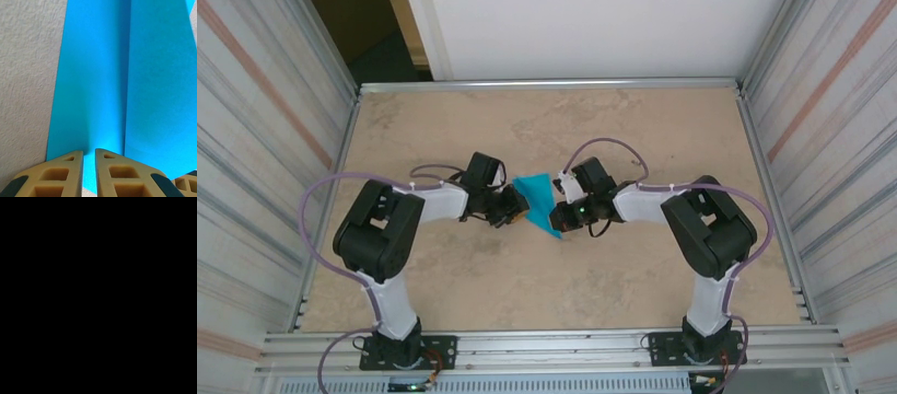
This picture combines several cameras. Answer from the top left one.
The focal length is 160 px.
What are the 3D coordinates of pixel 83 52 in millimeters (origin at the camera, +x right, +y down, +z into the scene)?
(-7, -20, 68)

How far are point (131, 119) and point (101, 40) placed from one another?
55 mm

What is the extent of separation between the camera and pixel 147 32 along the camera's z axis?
81mm

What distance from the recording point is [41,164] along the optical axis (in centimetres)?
7.2

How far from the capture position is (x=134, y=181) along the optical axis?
6.0 centimetres

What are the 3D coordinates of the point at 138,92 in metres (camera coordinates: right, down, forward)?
(0.023, -0.003, 0.095)

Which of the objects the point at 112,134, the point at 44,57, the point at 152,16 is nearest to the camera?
the point at 44,57

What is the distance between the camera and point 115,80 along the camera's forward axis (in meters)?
0.089

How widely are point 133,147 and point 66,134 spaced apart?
55 mm

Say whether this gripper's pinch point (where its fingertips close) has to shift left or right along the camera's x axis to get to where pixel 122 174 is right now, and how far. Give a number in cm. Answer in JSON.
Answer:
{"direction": "right", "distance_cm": 1.7}

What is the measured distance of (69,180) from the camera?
6.0 cm

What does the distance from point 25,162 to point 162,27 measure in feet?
0.290

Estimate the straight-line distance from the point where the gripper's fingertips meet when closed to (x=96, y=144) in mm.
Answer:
8

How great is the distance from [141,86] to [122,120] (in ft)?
0.090

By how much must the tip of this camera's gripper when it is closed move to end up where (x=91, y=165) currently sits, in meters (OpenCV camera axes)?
(0.002, 0.008, 0.005)

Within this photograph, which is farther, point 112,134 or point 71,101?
point 112,134

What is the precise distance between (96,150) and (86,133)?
0.011 metres

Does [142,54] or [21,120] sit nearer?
[21,120]

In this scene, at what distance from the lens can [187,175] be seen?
5.53 inches

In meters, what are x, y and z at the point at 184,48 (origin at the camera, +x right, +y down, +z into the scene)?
(0.041, -0.024, 0.078)

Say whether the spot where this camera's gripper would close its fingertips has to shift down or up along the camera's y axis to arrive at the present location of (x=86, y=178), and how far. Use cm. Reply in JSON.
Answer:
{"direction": "down", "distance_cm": 1.7}

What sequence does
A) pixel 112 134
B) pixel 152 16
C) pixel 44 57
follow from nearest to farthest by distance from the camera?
pixel 44 57
pixel 152 16
pixel 112 134

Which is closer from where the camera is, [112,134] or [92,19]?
[92,19]

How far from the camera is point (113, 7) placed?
7.1 centimetres

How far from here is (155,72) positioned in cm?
8.7

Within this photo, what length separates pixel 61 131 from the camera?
0.075 m
